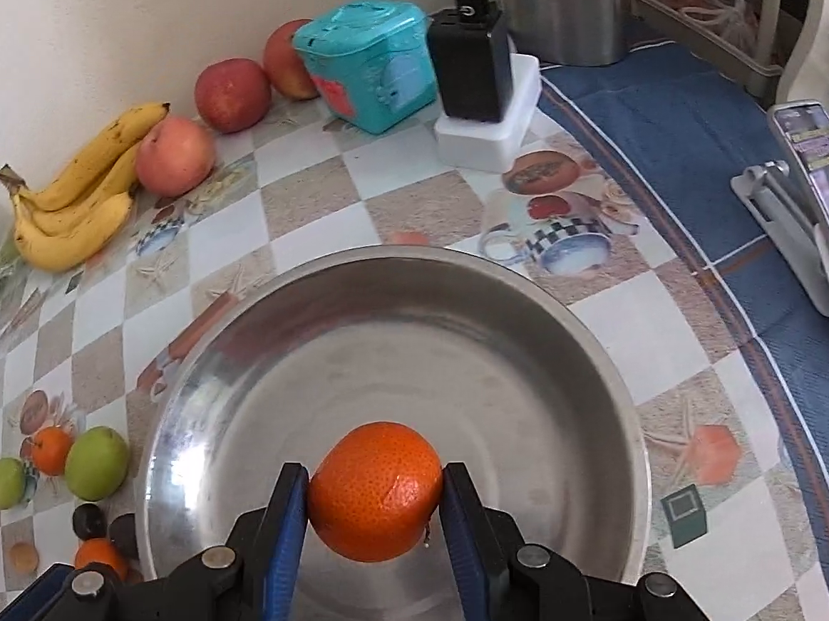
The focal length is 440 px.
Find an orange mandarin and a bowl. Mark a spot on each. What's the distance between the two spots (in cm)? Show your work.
Orange mandarin: at (376, 491), depth ≈ 10.6 cm
Bowl: at (515, 316), depth ≈ 18.9 cm
Difference across the image ≈ 8.3 cm
Depth difference = 18.9 - 10.6 = 8.3 cm
Total distance = √(difference across the image² + depth difference²) = √(8.3² + 8.3²) = 11.7 cm
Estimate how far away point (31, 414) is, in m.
0.305
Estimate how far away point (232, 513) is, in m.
0.213
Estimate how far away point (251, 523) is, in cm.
9.4
